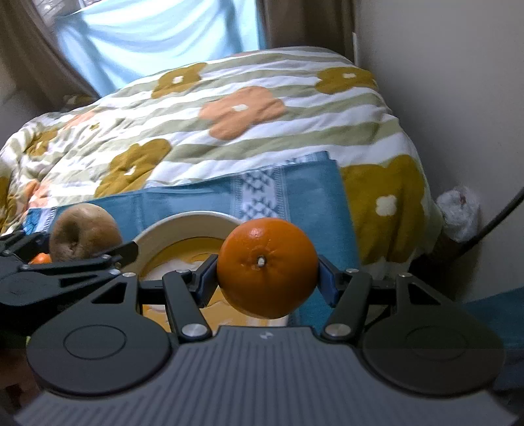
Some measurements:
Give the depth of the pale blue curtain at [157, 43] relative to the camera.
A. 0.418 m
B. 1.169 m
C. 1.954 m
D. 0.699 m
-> B
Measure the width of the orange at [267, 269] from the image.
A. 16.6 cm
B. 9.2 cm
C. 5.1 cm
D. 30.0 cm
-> C
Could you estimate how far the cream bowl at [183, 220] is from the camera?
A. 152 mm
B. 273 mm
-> B
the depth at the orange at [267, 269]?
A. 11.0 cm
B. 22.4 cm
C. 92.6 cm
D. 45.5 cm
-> A
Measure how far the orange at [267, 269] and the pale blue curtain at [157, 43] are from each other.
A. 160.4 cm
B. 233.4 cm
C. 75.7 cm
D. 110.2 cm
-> A
